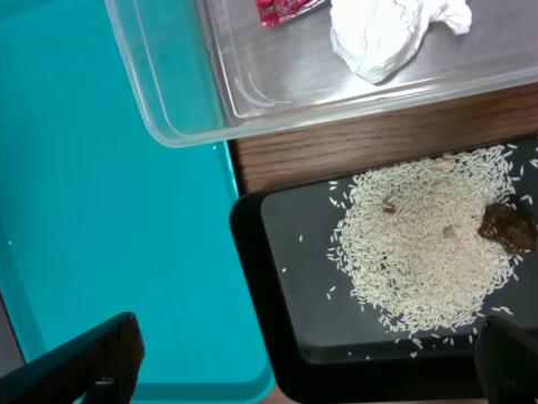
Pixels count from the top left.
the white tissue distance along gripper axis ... 0.166 m
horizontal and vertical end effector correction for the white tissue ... 0.042 m to the right / 0.074 m up
